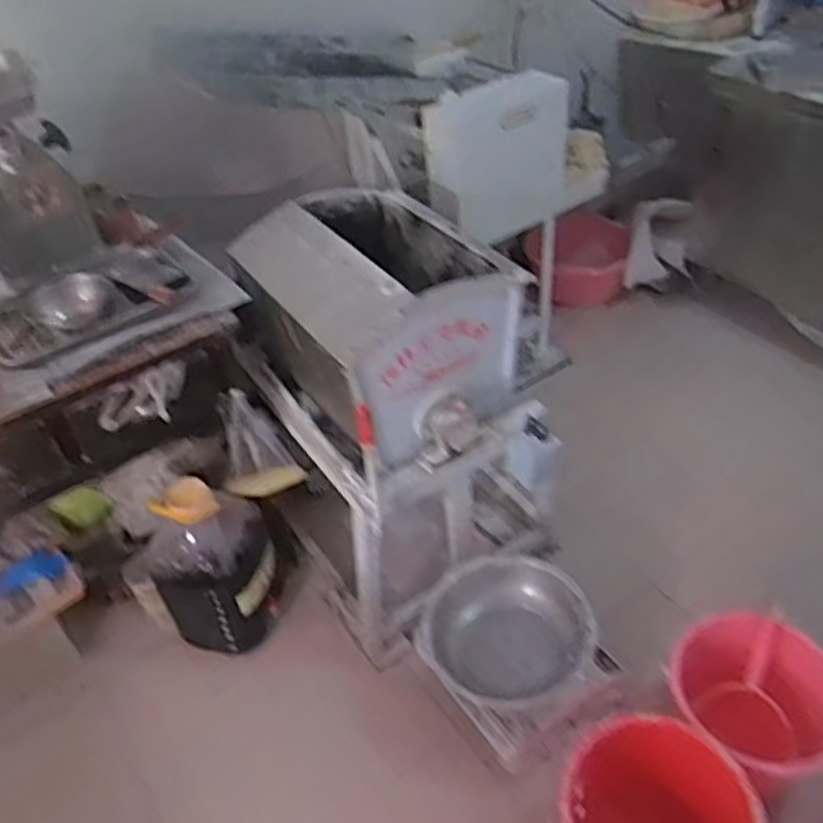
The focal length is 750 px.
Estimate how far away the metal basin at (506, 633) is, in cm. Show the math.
Endpoints: (416, 632), (598, 632)
Physical size ≈ 39.3 cm
Apparent size = 598 - 416 = 182 px
Depth = focal length · physical size / apparent size = 750 · 39.3 / 182 = 162.0 cm
